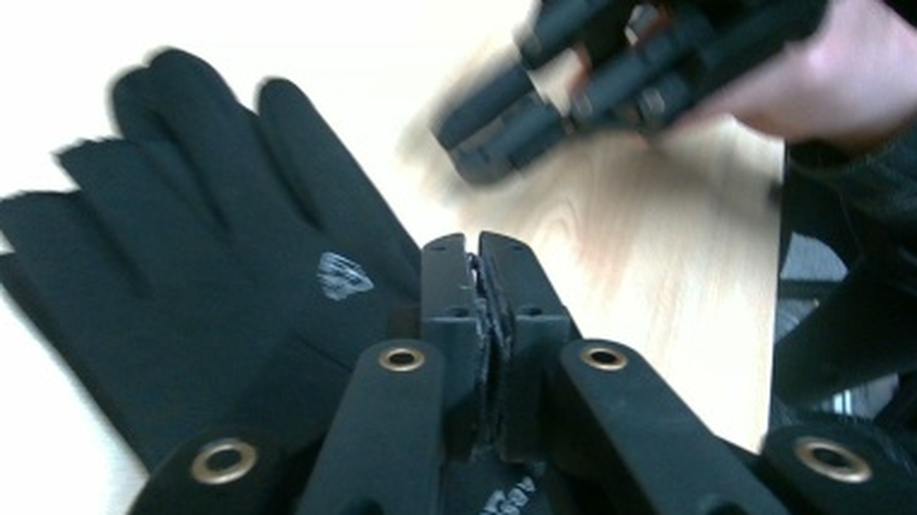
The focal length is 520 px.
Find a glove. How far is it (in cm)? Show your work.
Pixel: (210, 275)
Opposite edges: (77, 371), (349, 156)
Apparent size = √((349 − 77)² + (371 − 156)²) = 347 px
Real size ≈ 10.9 cm
Distance from the camera = focal length × real size / apparent size = 520 × 10.9 / 347 = 16.3 cm
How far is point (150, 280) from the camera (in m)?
0.15
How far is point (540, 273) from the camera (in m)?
0.10
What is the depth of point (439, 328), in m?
0.09
